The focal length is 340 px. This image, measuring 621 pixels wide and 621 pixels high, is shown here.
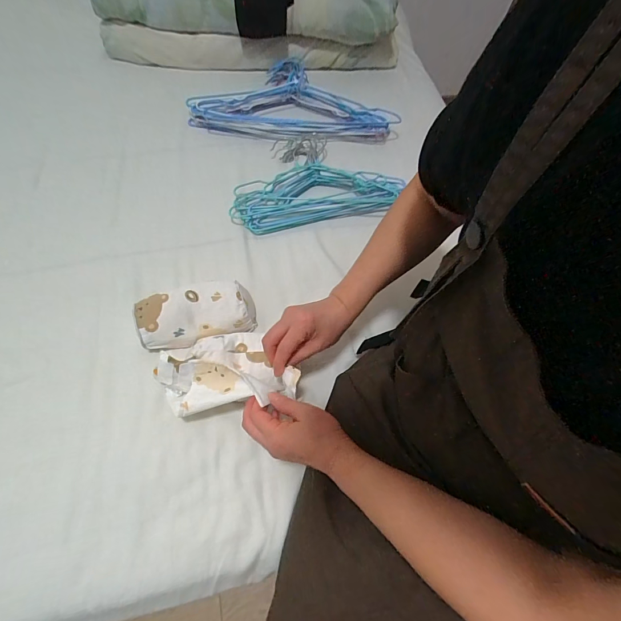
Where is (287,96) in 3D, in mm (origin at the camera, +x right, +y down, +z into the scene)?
(-50, -461, 727)

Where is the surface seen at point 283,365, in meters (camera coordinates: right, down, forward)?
(-0.032, 0.065, 0.403)

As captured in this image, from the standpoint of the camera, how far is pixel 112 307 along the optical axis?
19.96 inches

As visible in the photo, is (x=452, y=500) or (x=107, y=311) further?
(x=107, y=311)

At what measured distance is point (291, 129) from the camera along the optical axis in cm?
67.2

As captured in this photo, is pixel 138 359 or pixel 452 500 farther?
pixel 138 359

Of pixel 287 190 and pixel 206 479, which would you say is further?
pixel 287 190

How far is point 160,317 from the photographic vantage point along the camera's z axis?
45.1 cm

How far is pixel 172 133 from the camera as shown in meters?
0.67

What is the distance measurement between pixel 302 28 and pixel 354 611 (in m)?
1.01

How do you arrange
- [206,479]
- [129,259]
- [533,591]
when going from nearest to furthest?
[533,591], [206,479], [129,259]

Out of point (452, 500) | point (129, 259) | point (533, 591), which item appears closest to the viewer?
point (533, 591)

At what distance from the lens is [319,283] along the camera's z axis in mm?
580

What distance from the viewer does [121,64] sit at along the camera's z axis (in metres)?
0.75

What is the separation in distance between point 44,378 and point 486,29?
1.92m

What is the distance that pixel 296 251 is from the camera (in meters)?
0.59

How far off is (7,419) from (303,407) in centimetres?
37.6

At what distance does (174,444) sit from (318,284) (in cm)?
32.2

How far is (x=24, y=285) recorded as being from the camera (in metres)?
0.50

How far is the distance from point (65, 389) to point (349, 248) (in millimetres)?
471

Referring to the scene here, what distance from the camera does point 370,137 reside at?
71.8cm

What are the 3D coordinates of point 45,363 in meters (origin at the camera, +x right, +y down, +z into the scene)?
(-0.359, 0.071, 0.458)

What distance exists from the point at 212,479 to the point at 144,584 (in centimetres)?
11.7
